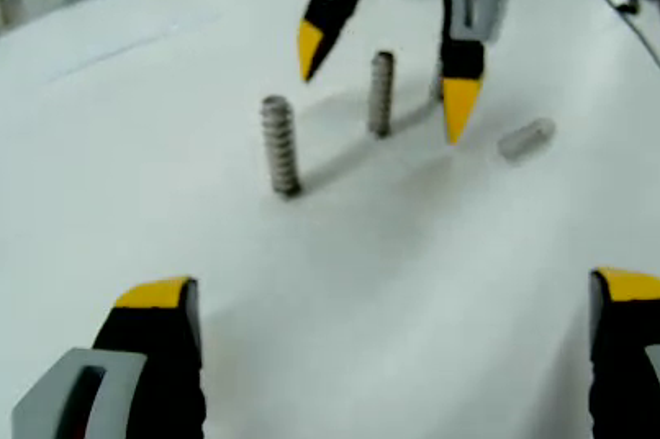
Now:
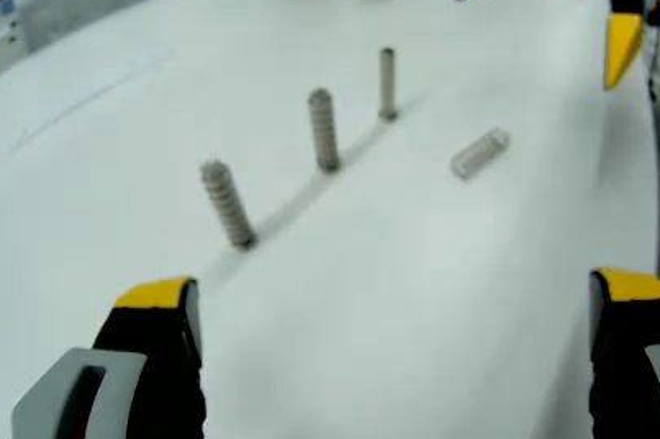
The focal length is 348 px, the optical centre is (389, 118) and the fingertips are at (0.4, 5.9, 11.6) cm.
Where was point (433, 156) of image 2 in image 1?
[480, 137]
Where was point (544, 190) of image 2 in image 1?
[583, 184]
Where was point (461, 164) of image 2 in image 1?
[505, 148]
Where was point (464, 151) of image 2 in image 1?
[510, 136]
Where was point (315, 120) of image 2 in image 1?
[375, 81]
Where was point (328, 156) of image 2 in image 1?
[380, 121]
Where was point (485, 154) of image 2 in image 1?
[529, 142]
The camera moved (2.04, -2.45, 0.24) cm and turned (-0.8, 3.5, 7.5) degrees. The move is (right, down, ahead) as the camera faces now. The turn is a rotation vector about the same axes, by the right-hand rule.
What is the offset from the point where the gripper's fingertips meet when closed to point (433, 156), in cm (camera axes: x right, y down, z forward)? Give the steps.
Match in image 1: (480, 137)
Lens distortion: small
With the camera's turn undone = (480, 137) rotated by (0.8, -3.5, -7.5) degrees = (459, 121)
Parallax in y = 121 − 156 = -35 px
Pixels from centre = 121 − 118 = 3 px
Depth = (focal length × move down − pixels from centre × move ahead) ÷ parallax = (348 × (-2.45) − 3 × 0.24) ÷ (-35) = (-852.6 − 0.72) ÷ (-35) = -853.32 ÷ (-35) = 24.4 cm
Right of the camera = (x − centre x) × depth ÷ focal length = (433 − 389) × 24.4 ÷ 348 = 3.1 cm
Down from the camera = (y − centre y) × depth ÷ focal length = (156 − 118) × 24.4 ÷ 348 = 2.7 cm
From the fingertips = (right, down, depth) − fingertips = (3.1, 2.7, 24.4) − (0.4, 5.9, 11.6) = (2.7, -3.2, 12.8) cm
If I closed now, would that point be between the fingertips? no
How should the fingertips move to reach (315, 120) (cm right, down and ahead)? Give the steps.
Match in image 1: (375, 81)
Lens distortion: small
With the camera's turn undone = (375, 81) rotated by (0.8, -3.5, -7.5) degrees = (349, 79)
Parallax in y = 79 − 120 = -41 px
Pixels from centre = 79 − 118 = -39 px
Depth = (focal length × move down − pixels from centre × move ahead) ÷ parallax = (348 × (-2.45) − (-39) × 0.24) ÷ (-41) = (-852.6 − (-9.36)) ÷ (-41) = -843.24 ÷ (-41) = 20.6 cm
Right of the camera = (x − centre x) × depth ÷ focal length = (315 − 389) × 20.6 ÷ 348 = -4.4 cm
Down from the camera = (y − centre y) × depth ÷ focal length = (120 − 118) × 20.6 ÷ 348 = 0.1 cm
From the fingertips = (right, down, depth) − fingertips = (-4.4, 0.1, 20.6) − (0.4, 5.9, 11.6) = (-4.8, -5.8, 9.0) cm
If I closed now, would that point be between the fingertips? no
